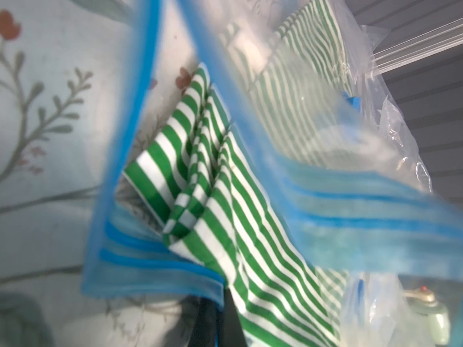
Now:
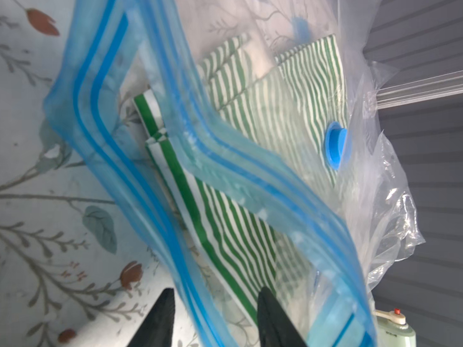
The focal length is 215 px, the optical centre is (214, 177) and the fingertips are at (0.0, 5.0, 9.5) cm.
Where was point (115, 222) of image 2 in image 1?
[45, 305]
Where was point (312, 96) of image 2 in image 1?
[318, 69]
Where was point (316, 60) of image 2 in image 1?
[313, 27]
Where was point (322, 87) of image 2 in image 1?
[325, 56]
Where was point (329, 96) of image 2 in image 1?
[334, 65]
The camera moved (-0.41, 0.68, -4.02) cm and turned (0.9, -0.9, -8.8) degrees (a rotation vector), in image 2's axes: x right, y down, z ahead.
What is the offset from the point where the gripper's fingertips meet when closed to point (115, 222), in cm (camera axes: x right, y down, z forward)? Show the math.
In image 1: (45, 305)
Lens distortion: small
Without the rotation = (45, 305) rotated by (-0.9, 0.9, 8.8) degrees = (31, 281)
Disparity in x = 31 - 115 = -84 px
Pixels from centre = 31 - 214 = -183 px
Depth = (focal length * move right - pixels from centre * move ahead) / disparity = (215 * (-0.41) - (-183) * (-4.02)) / (-84) = (-88.15 - 735.66) / (-84) = -823.81 / (-84) = 9.8 cm
Right of the camera ≈ -4.5 cm
Down from the camera ≈ 1.9 cm
Offset = (right, down, depth) - fingertips = (-4.5, 1.9, 9.8) - (0.0, 5.0, 9.5) = (-4.5, -3.1, 0.3) cm
Between the fingers? no
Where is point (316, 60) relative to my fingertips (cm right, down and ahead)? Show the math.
In image 1: (313, 27)
Lens distortion: small, but non-square pixels can throw off triangulation
Estimated depth ≈ 24.9 cm
Right of the camera ≈ 11.8 cm
Down from the camera ≈ -12.7 cm
Offset = (right, down, depth) - fingertips = (11.8, -12.7, 24.9) - (0.0, 5.0, 9.5) = (11.8, -17.7, 15.4) cm
Between the fingers? no
